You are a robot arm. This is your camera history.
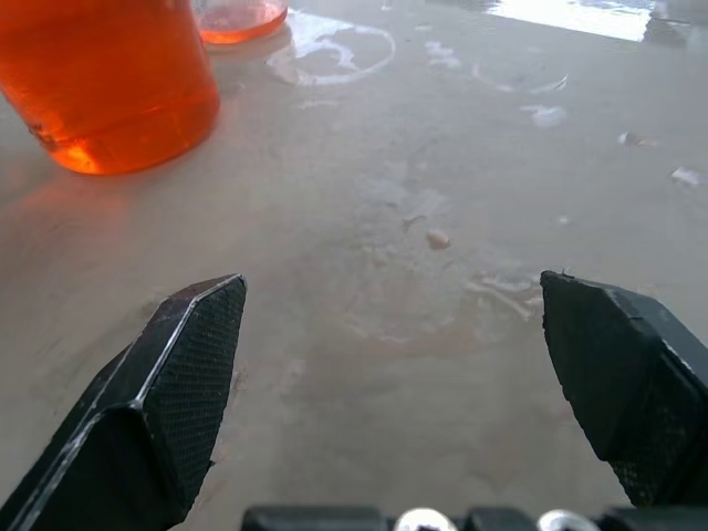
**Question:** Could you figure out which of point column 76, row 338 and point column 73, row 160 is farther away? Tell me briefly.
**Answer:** I think point column 73, row 160.

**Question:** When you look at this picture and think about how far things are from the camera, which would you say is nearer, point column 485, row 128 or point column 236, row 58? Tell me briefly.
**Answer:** Point column 485, row 128 is closer.

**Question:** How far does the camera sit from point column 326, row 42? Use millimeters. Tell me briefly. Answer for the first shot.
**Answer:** Around 253 mm.

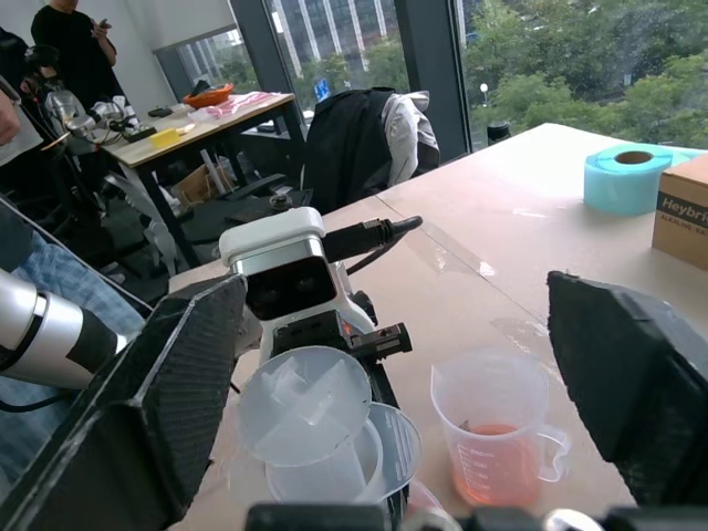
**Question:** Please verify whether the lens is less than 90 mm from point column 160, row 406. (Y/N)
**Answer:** Y

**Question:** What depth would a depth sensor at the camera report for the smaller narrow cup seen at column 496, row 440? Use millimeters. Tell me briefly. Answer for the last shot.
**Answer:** Depth: 253 mm.

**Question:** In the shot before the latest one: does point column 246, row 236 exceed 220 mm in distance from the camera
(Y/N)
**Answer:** N

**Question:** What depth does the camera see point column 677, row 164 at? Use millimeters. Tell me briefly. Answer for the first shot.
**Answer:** 164 mm.

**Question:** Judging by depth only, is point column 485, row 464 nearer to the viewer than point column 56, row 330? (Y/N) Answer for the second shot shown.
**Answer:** Y

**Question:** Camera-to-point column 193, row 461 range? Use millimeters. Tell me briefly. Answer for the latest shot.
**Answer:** That's 72 mm.

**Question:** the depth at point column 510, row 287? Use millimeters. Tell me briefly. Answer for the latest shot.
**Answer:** 469 mm or so.

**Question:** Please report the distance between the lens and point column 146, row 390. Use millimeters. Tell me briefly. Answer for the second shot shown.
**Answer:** Roughly 61 mm from the viewpoint.

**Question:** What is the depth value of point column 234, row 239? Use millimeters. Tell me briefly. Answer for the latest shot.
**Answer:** 189 mm.

